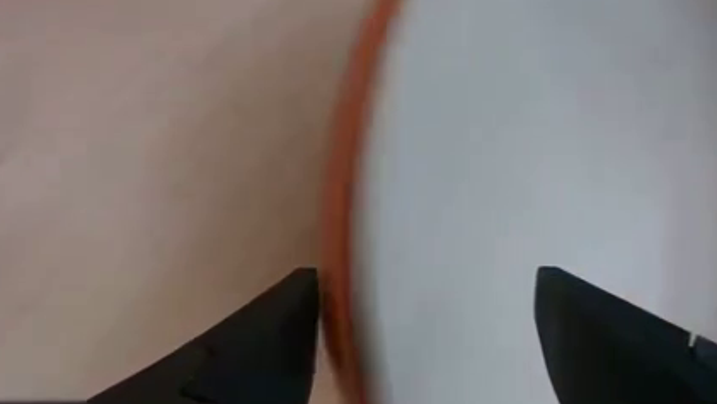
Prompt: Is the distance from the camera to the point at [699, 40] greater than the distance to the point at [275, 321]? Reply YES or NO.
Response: YES

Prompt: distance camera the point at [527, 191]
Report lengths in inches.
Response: 6.5 in

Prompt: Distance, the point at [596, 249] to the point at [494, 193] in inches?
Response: 1.9 in

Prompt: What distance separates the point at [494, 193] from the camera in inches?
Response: 6.3 in

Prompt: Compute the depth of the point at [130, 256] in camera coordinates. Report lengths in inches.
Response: 6.0 in

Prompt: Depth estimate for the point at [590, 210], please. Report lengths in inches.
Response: 7.0 in

